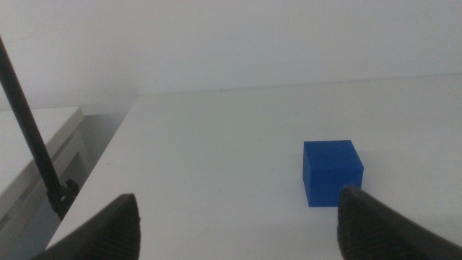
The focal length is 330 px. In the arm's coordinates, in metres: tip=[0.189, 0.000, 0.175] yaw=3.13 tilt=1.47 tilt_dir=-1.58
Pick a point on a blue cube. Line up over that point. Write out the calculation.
Blue cube: pixel (332, 172)
Going straight down, the gripper lands: below the image
Offset right in the image ≈ 0.084 m
Offset up in the image ≈ 0.162 m
Image right, in the arm's axes = (cos(yaw), sin(yaw)) = (cos(3.13), sin(3.13)) = (-1.000, 0.012)
Image up, in the arm's axes = (-sin(yaw), cos(yaw)) = (-0.012, -1.000)
Move = offset right × image right + offset up × image up = 0.084 × (-1.000, 0.012) + 0.162 × (-0.012, -1.000) = (-0.086, -0.161) m
Target = tip + move = (0.189, 0.000) + (-0.086, -0.161) = (0.103, -0.161) m
Length of the move = √((-0.086)² + (-0.161)²) = 0.183 m
Lined up already (within 0.02 m)? 0.183 ≥ 0.02, so no
